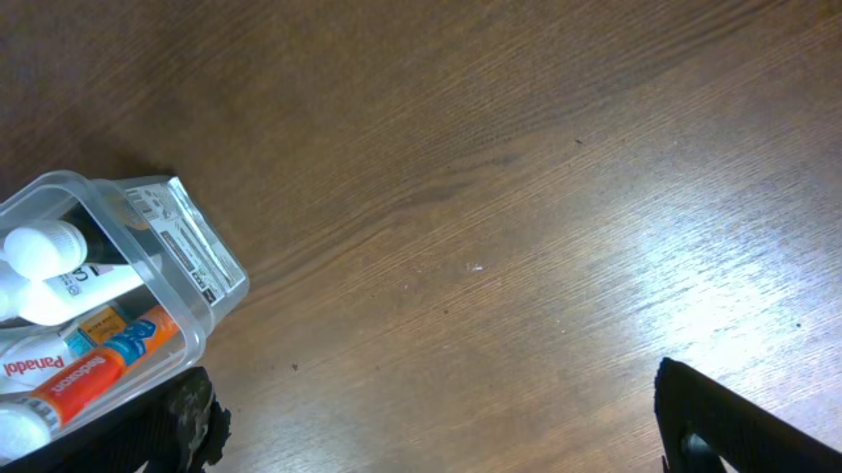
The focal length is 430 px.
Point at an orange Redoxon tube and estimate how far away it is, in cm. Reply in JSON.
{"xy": [71, 389], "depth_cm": 25.7}
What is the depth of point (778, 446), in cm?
6.0
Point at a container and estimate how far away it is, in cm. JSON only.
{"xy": [148, 216], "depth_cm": 26.7}
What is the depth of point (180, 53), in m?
0.304
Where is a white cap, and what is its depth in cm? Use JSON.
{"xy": [45, 247], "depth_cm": 22.3}
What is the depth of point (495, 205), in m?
0.316
